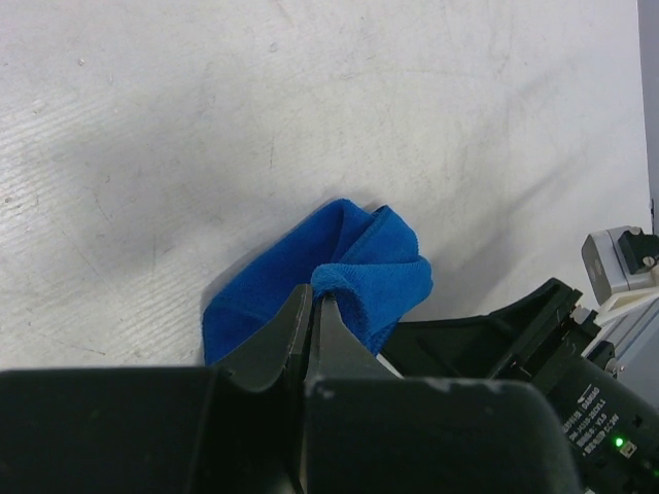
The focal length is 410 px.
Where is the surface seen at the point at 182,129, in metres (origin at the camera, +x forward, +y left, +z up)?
(0.213, 0.076, 0.065)

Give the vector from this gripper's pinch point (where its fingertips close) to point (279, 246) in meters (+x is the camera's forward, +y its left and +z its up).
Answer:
(0.099, 0.024, 0.020)

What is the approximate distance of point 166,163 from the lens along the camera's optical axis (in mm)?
212

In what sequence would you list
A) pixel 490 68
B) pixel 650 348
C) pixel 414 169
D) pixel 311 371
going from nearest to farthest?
pixel 311 371, pixel 414 169, pixel 490 68, pixel 650 348

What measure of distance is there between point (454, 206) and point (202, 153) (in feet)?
0.666

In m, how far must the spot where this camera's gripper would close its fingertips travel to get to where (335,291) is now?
0.008

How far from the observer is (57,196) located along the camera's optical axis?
7.47 inches

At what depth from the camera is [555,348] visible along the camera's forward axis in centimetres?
22.0

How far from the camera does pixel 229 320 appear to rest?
232mm

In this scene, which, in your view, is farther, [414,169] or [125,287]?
[414,169]

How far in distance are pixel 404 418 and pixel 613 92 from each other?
1.719 feet

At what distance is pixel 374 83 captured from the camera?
0.269m

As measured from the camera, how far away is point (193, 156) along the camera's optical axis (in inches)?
8.59

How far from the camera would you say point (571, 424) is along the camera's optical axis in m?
0.210

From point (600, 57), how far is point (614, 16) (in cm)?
4.2

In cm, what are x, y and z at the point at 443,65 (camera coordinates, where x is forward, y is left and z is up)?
(29.7, -8.6, 13.8)

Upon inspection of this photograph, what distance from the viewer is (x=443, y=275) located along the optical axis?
33.4 cm

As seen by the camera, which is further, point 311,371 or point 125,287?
point 125,287

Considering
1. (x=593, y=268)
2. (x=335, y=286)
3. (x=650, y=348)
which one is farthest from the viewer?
(x=650, y=348)

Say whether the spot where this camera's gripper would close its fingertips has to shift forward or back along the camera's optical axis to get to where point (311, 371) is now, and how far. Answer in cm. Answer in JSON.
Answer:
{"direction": "back", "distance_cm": 7.2}

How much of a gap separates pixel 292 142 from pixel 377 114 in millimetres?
67

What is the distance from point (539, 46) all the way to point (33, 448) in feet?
1.400

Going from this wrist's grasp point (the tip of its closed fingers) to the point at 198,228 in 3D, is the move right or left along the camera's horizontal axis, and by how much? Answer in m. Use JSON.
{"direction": "left", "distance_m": 0.067}

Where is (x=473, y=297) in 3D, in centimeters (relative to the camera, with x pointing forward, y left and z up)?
(35.8, -12.9, -4.1)

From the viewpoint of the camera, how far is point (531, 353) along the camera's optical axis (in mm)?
218

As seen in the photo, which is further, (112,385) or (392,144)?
(392,144)

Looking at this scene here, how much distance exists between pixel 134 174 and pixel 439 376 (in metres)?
0.206
